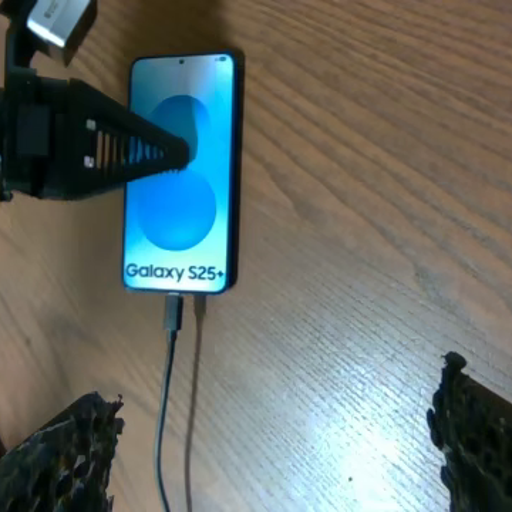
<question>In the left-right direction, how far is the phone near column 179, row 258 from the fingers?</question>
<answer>51 mm to the left</answer>
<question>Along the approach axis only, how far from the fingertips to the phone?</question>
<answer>Roughly 201 mm</answer>
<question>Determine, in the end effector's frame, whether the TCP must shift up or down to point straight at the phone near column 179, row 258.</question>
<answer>Down</answer>
